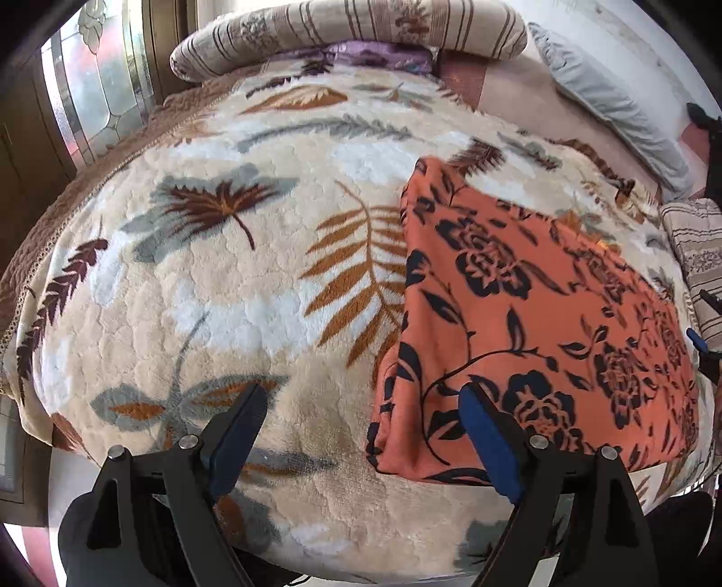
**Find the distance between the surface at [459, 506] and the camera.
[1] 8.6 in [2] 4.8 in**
2

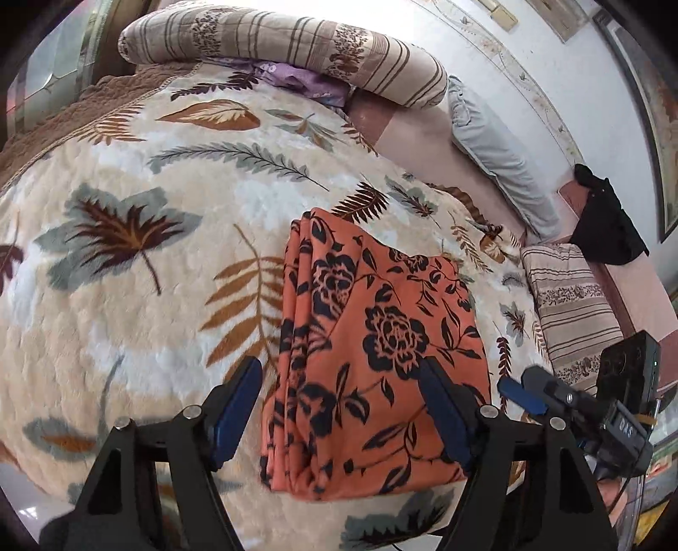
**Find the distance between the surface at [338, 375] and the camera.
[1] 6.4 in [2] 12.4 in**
1

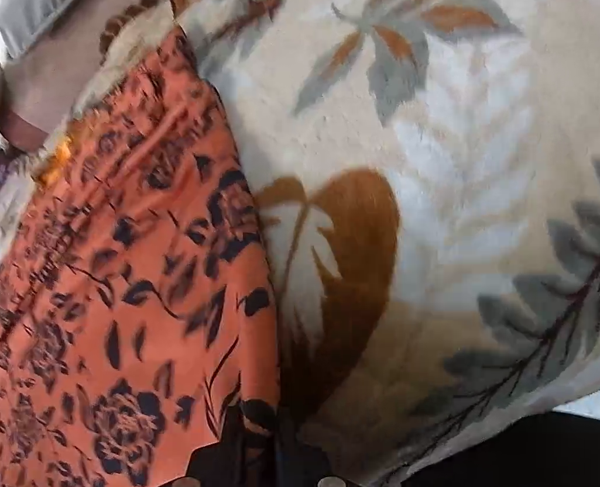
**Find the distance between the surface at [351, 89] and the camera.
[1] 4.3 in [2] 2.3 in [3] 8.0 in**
3

